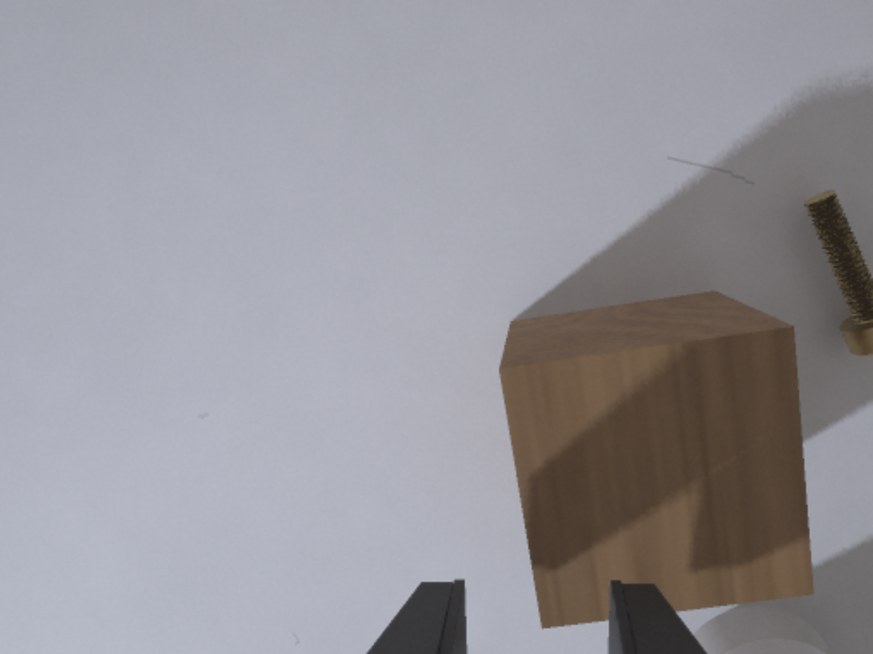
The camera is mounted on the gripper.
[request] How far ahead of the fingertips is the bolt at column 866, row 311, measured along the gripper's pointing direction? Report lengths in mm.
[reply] ~58 millimetres
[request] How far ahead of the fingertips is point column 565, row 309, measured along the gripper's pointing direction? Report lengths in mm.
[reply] ~69 millimetres
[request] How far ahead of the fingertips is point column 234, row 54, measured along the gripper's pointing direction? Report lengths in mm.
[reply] ~73 millimetres
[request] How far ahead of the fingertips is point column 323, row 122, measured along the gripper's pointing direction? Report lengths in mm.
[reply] ~72 millimetres
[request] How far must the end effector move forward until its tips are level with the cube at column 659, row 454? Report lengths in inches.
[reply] ~0.5 inches
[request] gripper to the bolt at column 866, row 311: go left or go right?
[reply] right
